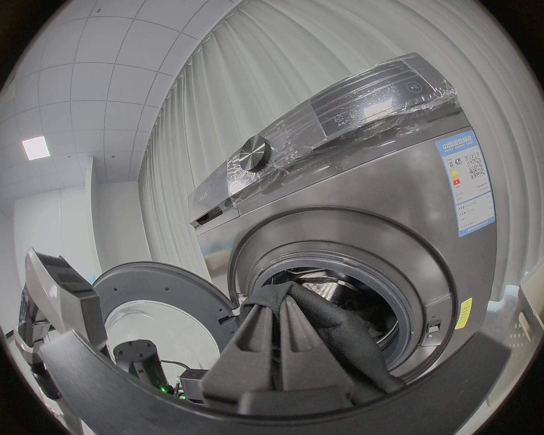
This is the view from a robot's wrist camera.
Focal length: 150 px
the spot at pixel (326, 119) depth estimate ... 15.6 centimetres
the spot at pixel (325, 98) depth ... 15.6 centimetres
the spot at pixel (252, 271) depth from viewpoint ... 29.1 centimetres
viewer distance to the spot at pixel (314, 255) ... 20.2 centimetres
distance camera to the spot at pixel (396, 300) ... 14.1 centimetres
